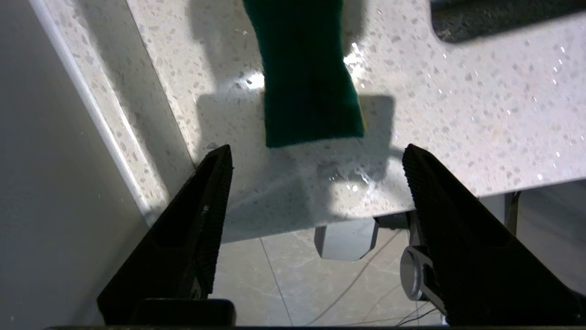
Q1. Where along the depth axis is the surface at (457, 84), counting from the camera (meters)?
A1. 0.16

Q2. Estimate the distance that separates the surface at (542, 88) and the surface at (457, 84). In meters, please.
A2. 0.05

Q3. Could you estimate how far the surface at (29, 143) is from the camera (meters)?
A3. 0.11

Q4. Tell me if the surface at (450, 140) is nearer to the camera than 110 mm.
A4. no

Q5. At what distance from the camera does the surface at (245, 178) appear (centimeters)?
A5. 19

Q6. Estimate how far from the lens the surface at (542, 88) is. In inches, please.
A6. 6

